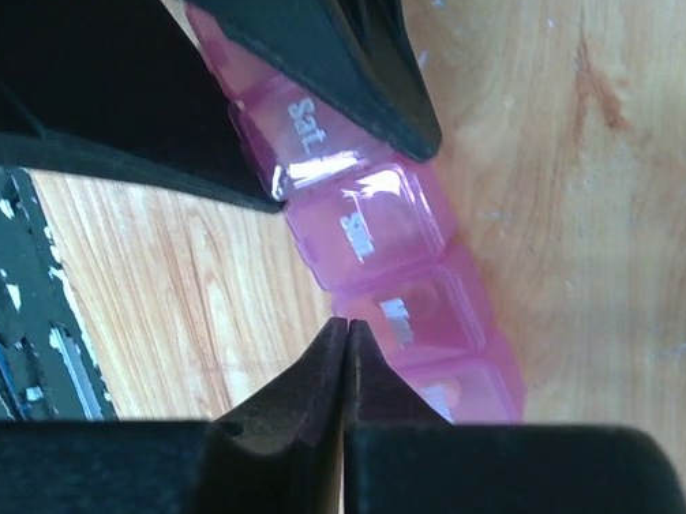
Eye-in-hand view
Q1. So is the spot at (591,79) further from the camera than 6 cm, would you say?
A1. Yes

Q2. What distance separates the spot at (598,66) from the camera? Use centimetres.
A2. 12.3

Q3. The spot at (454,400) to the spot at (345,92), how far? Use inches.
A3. 3.7

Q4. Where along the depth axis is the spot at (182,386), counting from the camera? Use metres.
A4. 0.225

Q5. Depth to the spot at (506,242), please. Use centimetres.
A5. 14.8

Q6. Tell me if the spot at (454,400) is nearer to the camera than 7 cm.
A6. No

